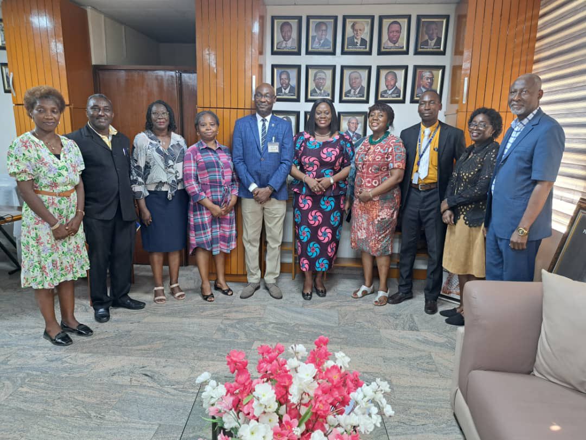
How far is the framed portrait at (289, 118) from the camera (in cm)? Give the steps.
Opposite edges: (273, 110), (295, 134)
Physical size ≈ 34.6 cm
Size in pixels = √((295 - 273)² + (134 - 110)²) = 33 px
Focal length ≈ 400 px
Distance from the camera = focal length × physical size / size in pixels = 400 × 34.6 / 33 = 419.4 cm
